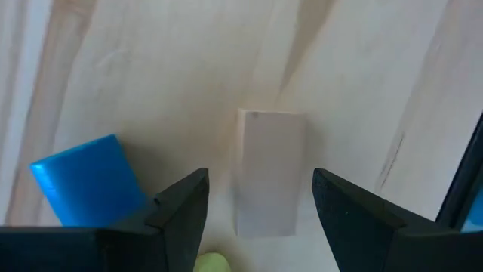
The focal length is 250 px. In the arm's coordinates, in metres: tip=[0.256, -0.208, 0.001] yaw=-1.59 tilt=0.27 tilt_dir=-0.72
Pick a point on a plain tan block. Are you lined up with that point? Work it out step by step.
Plain tan block: pixel (269, 173)
Where the gripper would land: (260, 174)
Offset right in the picture ≈ 0.005 m
Offset up in the picture ≈ 0.000 m
Picture right, in the arm's axes = (cos(yaw), sin(yaw)) = (cos(-1.59), sin(-1.59)) = (-0.019, -1.000)
Picture up, in the arm's axes = (-sin(yaw), cos(yaw)) = (1.000, -0.019)
Move = offset right × picture right + offset up × picture up = 0.005 × (-0.019, -1.000) + 0.000 × (1.000, -0.019) = (0.000, -0.005) m
Target = tip + move = (0.256, -0.208) + (0.000, -0.005) = (0.256, -0.213) m
Length of the move = √(0.000² + (-0.005)²) = 0.005 m
Lined up (within 0.02 m)? 0.005 < 0.02, so yes
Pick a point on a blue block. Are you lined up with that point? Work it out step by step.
Blue block: pixel (86, 181)
Where the gripper would land: (260, 174)
Offset right in the picture ≈ -0.072 m
Offset up in the picture ≈ 0.005 m, after correcting for the viewing angle (in raw pixels, the point is below the landing spot)
Picture right, in the arm's axes = (cos(yaw), sin(yaw)) = (cos(-1.59), sin(-1.59)) = (-0.019, -1.000)
Picture up, in the arm's axes = (-sin(yaw), cos(yaw)) = (1.000, -0.019)
Move = offset right × picture right + offset up × picture up = -0.072 × (-0.019, -1.000) + 0.005 × (1.000, -0.019) = (0.006, 0.072) m
Target = tip + move = (0.256, -0.208) + (0.006, 0.072) = (0.262, -0.136) m
Length of the move = √(0.006² + 0.072²) = 0.072 m
Lined up (within 0.02 m)? 0.072 ≥ 0.02, so no
